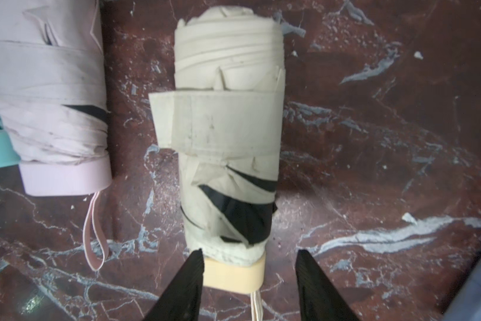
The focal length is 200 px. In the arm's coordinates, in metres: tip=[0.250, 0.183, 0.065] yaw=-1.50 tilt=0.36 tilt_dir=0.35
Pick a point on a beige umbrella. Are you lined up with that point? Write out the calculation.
Beige umbrella: at (230, 126)
Spot straight below the gripper: (253, 238)
Offset right in the image ≈ -0.011 m
Offset up in the image ≈ 0.060 m
Image right, in the arm's axes = (cos(yaw), sin(yaw)) = (cos(-1.50), sin(-1.50)) = (0.071, -0.997)
Image up, in the arm's axes = (-sin(yaw), cos(yaw)) = (0.997, 0.071)
Move = offset right · image right + offset up · image up = -0.011 · (0.071, -0.997) + 0.060 · (0.997, 0.071) = (0.059, 0.015) m
Goal = tip + move = (0.250, 0.183) + (0.059, 0.015) = (0.309, 0.198) m
Length of the move = √(0.059² + 0.015²) = 0.061 m
Lined up (within 0.02 m)? 0.061 ≥ 0.02, so no
